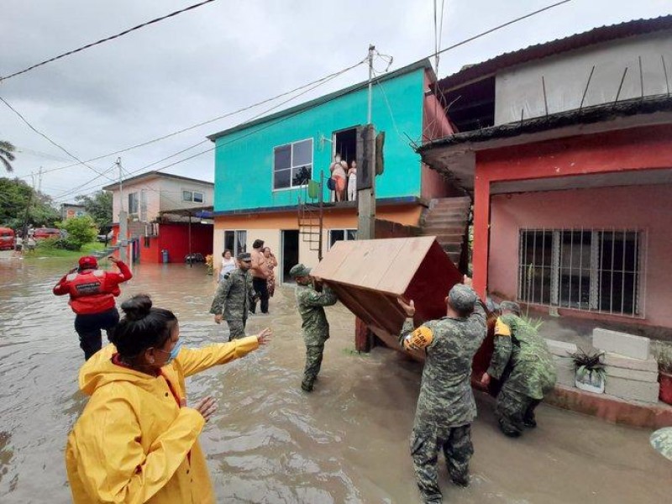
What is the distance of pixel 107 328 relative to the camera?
412 cm

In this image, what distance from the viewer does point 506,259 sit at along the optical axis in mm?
6980

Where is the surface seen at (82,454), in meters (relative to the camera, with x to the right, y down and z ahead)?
(-0.87, 0.69, 1.12)

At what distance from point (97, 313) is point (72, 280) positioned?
47 cm

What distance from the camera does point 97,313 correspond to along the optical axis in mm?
3965

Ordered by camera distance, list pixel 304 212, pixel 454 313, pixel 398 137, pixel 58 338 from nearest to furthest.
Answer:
pixel 454 313 < pixel 58 338 < pixel 398 137 < pixel 304 212

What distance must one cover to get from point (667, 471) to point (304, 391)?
3.47 meters

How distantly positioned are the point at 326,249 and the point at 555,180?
6903 millimetres

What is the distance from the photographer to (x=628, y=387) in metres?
3.42

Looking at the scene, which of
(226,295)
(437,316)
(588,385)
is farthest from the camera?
(226,295)

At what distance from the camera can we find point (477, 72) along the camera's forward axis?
6.70 meters

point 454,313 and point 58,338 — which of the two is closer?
point 454,313

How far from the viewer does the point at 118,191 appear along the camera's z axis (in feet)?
81.8

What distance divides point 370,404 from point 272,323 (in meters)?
3.89

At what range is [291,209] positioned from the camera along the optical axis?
11.7 meters

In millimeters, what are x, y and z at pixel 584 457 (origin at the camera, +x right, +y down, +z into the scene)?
(2233, 1847, 2947)

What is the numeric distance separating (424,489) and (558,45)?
723 centimetres

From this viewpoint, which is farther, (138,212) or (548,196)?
(138,212)

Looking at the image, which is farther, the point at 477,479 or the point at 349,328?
the point at 349,328

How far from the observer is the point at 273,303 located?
9375 millimetres

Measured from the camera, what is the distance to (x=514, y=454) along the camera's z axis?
2.99 meters

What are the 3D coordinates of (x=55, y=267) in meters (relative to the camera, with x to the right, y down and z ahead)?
(-15.14, 0.84, 17.70)

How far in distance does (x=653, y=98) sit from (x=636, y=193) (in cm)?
314
